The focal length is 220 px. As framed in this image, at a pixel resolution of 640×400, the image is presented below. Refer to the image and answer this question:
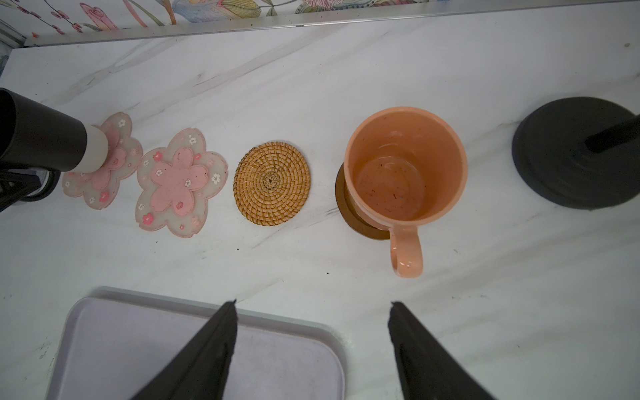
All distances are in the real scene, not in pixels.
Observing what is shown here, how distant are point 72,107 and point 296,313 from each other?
531mm

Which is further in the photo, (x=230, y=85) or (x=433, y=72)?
(x=230, y=85)

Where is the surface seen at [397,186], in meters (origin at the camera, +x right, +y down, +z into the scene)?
(0.095, -0.006, 0.250)

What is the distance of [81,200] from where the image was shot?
36.0 centimetres

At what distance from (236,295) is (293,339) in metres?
0.085

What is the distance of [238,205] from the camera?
298mm

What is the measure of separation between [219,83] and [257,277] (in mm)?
281

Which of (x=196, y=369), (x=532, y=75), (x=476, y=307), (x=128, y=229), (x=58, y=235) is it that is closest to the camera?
(x=196, y=369)

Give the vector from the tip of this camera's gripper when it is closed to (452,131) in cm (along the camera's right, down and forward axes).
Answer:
(10.4, -9.2, 7.2)

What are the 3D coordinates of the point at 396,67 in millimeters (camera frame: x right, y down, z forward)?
(112, -155, 299)

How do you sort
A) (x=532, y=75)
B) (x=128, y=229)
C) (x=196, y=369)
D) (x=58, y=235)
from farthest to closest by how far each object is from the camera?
1. (x=58, y=235)
2. (x=128, y=229)
3. (x=532, y=75)
4. (x=196, y=369)

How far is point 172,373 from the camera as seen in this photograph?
6.1 centimetres

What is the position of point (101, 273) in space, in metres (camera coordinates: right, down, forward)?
(-0.306, 0.111, 0.324)

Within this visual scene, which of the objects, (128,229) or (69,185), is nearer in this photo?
(128,229)

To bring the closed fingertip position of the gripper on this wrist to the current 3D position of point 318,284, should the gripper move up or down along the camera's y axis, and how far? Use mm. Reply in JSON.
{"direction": "down", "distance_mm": 50}

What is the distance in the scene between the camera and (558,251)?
224mm

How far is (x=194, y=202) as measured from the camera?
0.316 metres

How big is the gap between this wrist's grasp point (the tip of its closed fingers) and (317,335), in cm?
18.5

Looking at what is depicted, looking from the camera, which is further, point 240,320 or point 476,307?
point 240,320

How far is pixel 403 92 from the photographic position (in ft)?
0.952

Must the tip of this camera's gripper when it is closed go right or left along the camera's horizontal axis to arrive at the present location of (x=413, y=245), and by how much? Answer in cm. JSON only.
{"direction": "right", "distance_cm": 7.5}

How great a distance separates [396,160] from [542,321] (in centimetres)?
19.9

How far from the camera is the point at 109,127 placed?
0.381 metres

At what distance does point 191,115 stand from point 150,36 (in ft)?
0.723

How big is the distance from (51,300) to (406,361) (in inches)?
19.61

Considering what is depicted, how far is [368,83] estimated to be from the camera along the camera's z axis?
0.303 meters

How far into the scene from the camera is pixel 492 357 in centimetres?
21.7
